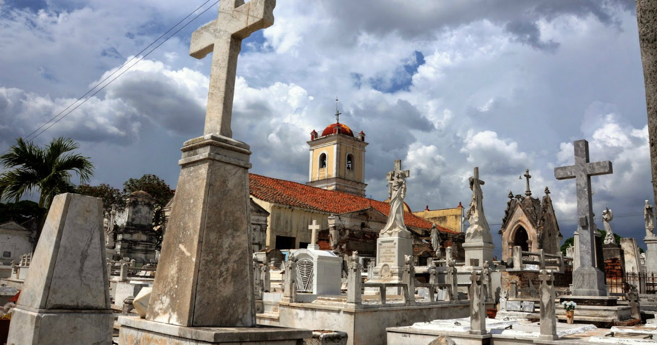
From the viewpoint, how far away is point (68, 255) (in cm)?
429

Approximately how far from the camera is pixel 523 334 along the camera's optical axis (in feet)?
27.3

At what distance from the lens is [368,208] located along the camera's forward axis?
113 ft

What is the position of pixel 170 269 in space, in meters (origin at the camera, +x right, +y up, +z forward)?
(-1.33, -0.82, 4.07)

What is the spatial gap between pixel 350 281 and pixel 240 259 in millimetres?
7117

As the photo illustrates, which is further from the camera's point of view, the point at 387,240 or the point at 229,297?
the point at 387,240

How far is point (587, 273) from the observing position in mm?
11328

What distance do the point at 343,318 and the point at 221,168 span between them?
753 centimetres

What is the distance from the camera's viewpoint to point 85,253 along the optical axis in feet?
14.4

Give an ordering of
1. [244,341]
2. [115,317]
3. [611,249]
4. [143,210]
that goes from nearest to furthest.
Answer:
[244,341], [115,317], [611,249], [143,210]

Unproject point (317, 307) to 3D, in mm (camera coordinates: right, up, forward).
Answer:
(-257, -3243, 11586)

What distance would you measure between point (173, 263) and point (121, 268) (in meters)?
15.2

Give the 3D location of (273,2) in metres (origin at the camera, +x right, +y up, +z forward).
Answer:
(-0.51, 1.57, 4.44)

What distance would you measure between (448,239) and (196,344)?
121 feet

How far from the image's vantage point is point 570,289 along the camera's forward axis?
16.3 meters

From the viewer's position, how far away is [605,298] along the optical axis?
418 inches

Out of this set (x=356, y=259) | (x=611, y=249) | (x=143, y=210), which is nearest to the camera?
(x=356, y=259)

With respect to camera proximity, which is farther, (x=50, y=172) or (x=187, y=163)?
(x=50, y=172)

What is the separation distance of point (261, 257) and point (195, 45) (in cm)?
1984

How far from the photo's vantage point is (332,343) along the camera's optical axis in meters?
7.13

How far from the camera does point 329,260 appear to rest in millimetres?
15273

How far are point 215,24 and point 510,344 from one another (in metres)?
6.90

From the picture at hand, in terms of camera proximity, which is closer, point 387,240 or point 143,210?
point 387,240
